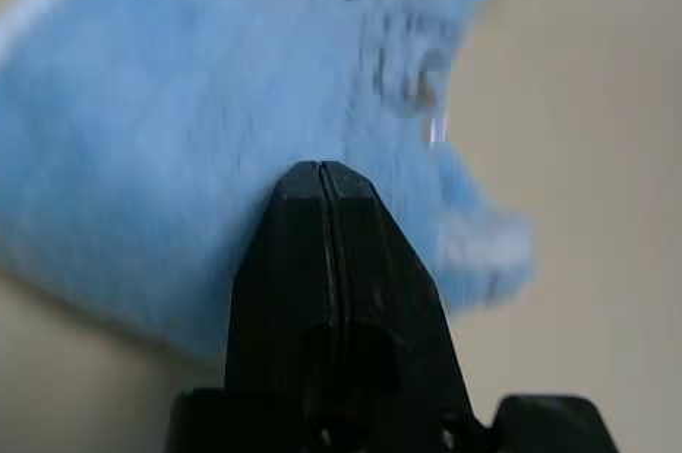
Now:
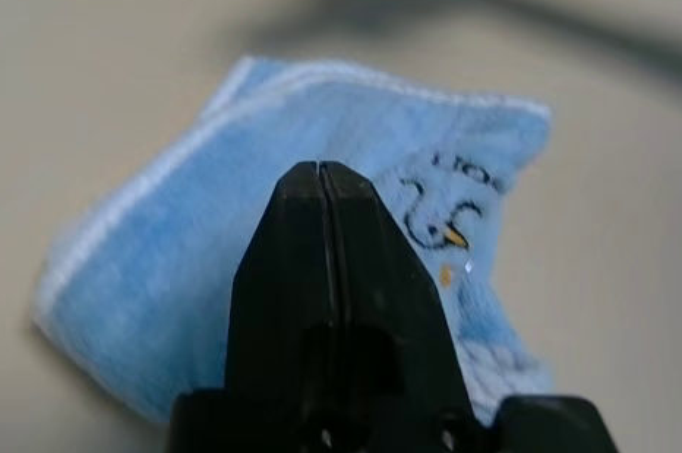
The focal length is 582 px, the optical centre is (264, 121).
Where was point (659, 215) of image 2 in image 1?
[599, 52]
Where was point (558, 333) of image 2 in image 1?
[488, 178]
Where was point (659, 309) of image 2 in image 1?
[594, 146]
